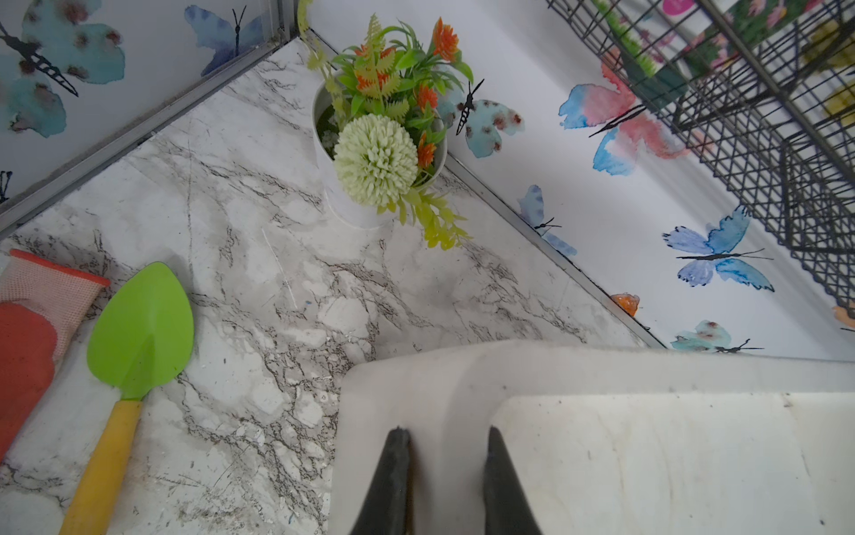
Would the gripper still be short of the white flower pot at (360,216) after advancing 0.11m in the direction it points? Yes
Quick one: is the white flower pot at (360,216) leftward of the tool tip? Yes
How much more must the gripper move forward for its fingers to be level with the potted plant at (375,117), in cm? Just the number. 18.4
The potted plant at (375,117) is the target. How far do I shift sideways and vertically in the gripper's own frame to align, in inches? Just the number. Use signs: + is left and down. (1.6, -3.3)
